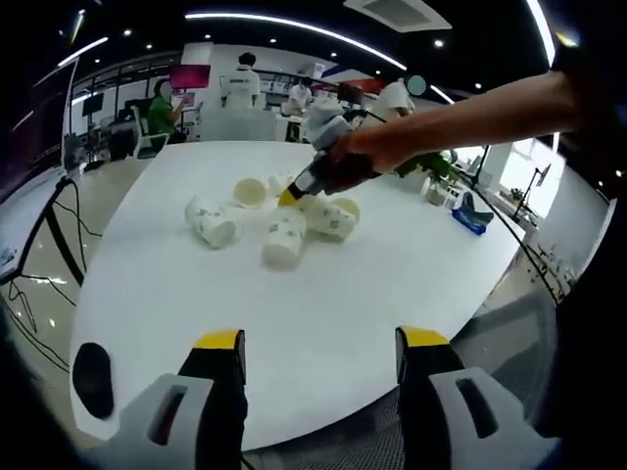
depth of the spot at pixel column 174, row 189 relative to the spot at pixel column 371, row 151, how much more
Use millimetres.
201mm
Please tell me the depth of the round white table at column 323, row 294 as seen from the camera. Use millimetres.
312mm
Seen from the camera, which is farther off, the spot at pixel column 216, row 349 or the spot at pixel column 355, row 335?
the spot at pixel column 355, row 335
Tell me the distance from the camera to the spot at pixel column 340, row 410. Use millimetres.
171mm
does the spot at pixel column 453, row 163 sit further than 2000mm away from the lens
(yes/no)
no
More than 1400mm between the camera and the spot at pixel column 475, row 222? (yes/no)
no
